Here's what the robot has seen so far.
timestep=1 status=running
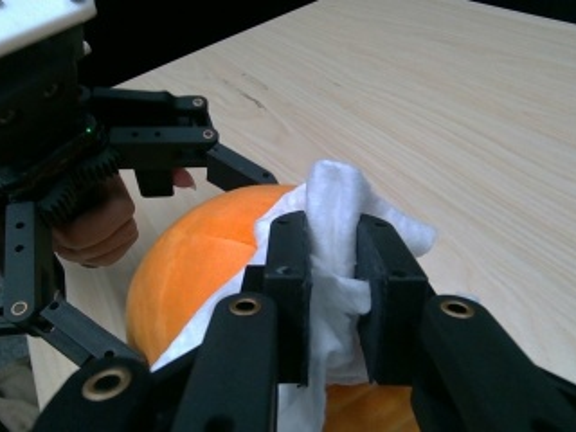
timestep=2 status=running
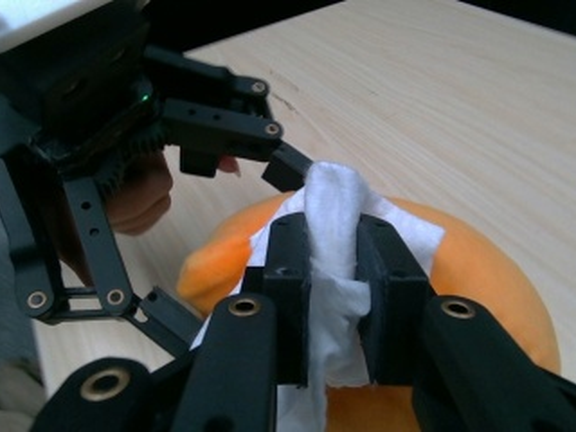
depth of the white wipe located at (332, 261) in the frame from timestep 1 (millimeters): 95
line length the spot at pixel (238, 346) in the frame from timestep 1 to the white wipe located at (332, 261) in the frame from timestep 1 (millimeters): 42
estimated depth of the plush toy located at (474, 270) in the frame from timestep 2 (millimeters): 111
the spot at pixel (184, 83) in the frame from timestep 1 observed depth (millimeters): 480
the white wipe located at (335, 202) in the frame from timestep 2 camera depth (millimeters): 109
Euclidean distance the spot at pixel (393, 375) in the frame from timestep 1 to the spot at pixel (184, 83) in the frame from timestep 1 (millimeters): 472
